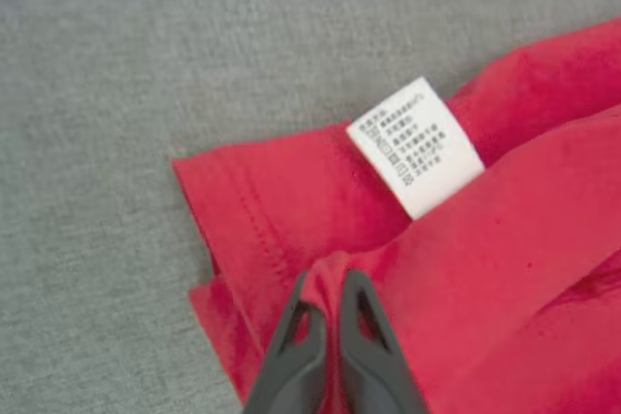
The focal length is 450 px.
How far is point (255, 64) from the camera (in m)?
0.137
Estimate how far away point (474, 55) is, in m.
0.155
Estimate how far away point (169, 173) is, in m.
0.131
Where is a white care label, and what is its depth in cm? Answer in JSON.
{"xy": [415, 145], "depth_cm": 13.8}
